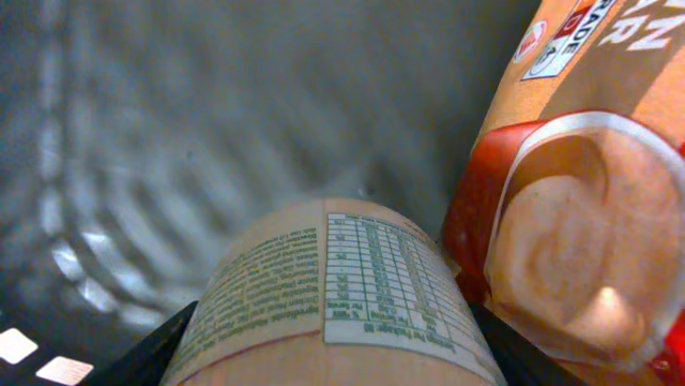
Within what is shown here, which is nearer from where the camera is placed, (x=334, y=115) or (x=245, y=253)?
(x=245, y=253)

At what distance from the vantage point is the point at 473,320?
7.5cm

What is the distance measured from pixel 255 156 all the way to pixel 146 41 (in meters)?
0.073

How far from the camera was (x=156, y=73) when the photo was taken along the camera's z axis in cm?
16.4

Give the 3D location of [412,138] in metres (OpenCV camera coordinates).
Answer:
(0.034, -0.025, 0.162)

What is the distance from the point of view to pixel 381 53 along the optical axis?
0.508ft

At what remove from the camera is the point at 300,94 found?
0.161 m

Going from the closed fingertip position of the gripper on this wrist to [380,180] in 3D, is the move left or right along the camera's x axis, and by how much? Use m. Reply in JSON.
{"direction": "right", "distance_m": 0.020}

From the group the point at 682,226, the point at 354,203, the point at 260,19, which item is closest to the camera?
the point at 682,226

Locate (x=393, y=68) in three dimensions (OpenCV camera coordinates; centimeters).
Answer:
(2.4, -5.6, 15.6)

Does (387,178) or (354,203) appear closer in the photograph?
(354,203)

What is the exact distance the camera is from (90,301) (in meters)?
0.190

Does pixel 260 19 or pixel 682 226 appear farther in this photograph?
pixel 260 19

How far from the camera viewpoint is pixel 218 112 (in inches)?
6.52

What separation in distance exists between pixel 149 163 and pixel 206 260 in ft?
0.185

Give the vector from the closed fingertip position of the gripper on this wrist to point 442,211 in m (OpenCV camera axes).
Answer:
(0.050, -0.025, 0.074)

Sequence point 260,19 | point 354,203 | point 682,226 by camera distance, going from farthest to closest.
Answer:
point 260,19 > point 354,203 > point 682,226

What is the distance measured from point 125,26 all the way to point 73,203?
9.4cm

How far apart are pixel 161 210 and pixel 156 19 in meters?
0.091

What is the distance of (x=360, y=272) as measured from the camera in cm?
6.9

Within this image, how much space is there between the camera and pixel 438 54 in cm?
15.4

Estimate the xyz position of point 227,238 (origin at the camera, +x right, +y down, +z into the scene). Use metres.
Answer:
(-0.057, 0.024, 0.177)

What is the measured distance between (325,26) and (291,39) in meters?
0.016

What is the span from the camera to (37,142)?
6.87 inches

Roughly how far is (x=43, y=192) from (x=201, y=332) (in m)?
0.172

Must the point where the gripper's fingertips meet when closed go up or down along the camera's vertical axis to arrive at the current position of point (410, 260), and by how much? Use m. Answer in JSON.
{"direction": "up", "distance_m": 0.020}

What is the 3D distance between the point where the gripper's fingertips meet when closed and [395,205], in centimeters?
8.4
